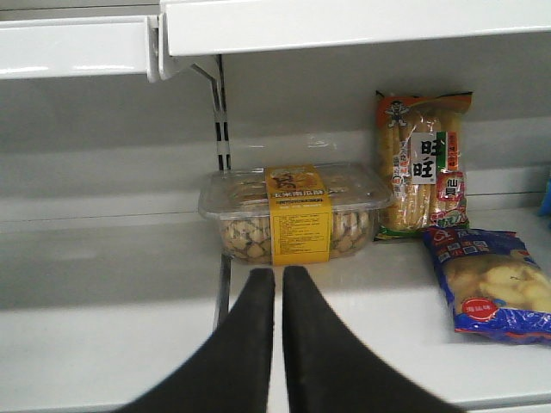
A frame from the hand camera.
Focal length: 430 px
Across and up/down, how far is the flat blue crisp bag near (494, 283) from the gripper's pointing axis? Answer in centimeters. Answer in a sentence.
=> Move 22.1cm right and 16.8cm down.
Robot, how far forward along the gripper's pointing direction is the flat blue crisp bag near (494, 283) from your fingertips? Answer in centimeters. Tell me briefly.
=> About 26.5cm along the axis.
